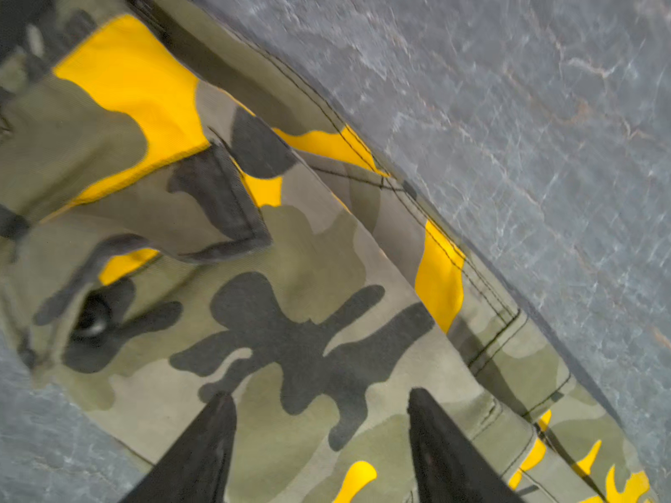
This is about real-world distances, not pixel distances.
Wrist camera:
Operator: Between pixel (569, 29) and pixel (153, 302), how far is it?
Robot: 31.0 centimetres
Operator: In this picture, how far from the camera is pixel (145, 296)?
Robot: 12.8 centimetres
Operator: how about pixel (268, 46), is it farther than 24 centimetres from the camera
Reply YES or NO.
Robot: NO
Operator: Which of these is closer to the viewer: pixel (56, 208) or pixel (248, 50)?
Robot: pixel (56, 208)
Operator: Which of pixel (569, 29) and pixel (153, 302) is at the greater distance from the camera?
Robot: pixel (569, 29)
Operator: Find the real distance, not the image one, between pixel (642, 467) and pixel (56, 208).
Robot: 47.3 centimetres
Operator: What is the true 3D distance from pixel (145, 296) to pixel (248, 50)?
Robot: 13.7 centimetres
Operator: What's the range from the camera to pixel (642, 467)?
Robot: 27.5 centimetres
